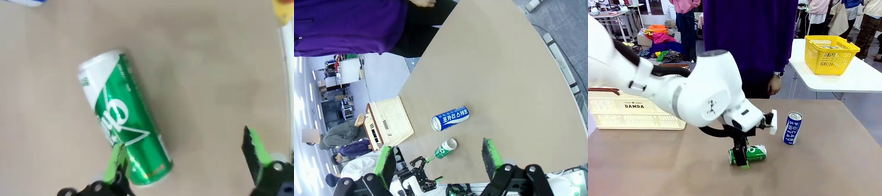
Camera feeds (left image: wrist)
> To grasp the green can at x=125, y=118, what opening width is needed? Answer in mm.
46
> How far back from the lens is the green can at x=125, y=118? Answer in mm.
182
